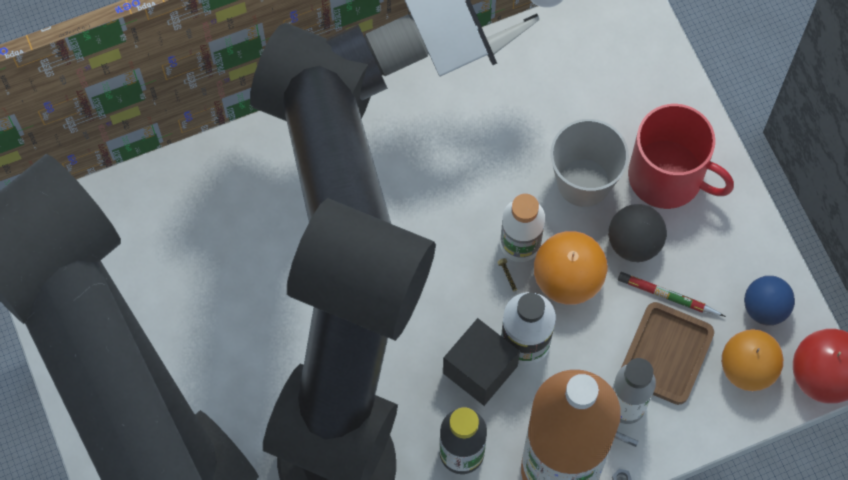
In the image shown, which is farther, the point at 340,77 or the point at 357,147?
the point at 340,77

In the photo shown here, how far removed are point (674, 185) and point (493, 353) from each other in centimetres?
28.5

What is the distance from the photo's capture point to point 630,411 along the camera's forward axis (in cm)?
202.6

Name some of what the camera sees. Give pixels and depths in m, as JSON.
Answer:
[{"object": "ball", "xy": [637, 233], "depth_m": 2.087}, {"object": "bottle", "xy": [634, 389], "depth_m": 1.974}]

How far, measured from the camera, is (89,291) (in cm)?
149.5

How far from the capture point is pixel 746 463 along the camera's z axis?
2863 mm

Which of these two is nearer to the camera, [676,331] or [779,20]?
[676,331]

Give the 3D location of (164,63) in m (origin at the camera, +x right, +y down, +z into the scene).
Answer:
(-0.308, -0.209, 2.200)

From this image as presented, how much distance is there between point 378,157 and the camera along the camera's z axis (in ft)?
7.189

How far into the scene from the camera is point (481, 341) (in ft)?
6.711

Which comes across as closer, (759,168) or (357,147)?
(357,147)

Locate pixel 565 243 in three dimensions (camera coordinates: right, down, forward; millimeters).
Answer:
(158, 4, 2073)

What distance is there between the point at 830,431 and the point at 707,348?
86.5 cm

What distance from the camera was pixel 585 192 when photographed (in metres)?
2.097

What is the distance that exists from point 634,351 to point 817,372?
0.206 meters

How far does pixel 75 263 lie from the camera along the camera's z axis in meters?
1.494

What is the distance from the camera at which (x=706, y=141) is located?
2124 millimetres

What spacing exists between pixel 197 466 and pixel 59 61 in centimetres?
52.4
